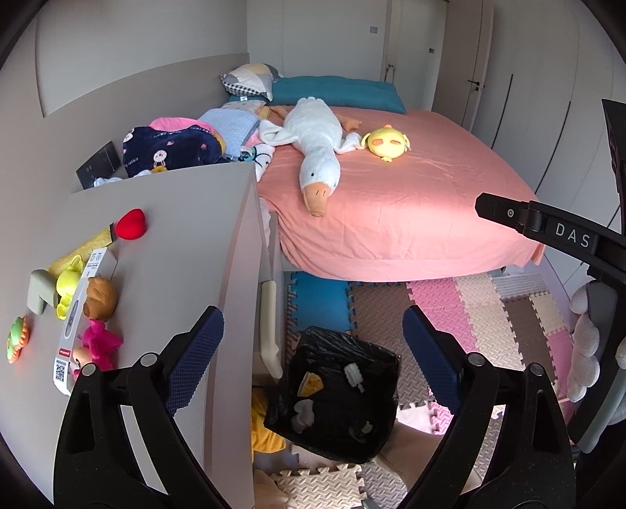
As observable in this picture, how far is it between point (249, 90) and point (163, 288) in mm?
1738

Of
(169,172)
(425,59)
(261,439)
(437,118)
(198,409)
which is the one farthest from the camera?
(425,59)

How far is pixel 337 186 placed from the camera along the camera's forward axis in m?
0.816

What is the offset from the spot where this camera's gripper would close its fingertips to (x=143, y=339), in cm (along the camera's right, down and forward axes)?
(-15.3, 4.5, 3.3)

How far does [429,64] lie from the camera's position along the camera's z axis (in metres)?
2.909

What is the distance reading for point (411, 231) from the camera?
868 mm

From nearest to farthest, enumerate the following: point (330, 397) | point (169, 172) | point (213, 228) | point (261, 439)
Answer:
point (213, 228)
point (169, 172)
point (261, 439)
point (330, 397)

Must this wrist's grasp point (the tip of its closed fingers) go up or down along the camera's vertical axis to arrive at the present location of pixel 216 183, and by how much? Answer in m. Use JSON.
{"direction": "up", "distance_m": 0.133}

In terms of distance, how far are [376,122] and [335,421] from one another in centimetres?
161.4

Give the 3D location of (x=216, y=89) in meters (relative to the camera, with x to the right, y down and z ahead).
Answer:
(-0.674, -1.104, 1.292)

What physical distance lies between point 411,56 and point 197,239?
4516 millimetres

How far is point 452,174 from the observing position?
97.6 centimetres

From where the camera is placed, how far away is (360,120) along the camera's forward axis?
54.13 inches

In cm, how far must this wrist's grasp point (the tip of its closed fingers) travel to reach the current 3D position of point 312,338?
62.9

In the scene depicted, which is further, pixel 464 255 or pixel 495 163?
pixel 495 163

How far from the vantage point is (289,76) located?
2.266 m

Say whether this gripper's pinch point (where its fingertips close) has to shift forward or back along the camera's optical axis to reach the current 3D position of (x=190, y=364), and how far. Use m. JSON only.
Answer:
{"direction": "back", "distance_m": 0.053}

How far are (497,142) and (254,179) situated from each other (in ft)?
8.459

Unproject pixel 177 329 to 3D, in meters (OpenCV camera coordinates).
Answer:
(-0.119, 0.069, 0.176)

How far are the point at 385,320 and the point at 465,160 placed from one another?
38.64 inches

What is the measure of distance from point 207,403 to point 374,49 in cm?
323.1

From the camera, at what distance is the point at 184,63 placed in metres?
0.795

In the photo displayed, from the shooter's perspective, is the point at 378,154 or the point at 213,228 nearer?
the point at 213,228

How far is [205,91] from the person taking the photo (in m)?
1.121

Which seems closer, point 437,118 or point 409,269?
point 409,269

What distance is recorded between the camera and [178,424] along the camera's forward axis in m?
0.121

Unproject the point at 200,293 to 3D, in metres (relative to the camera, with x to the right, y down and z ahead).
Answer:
(-0.106, 0.040, 0.203)
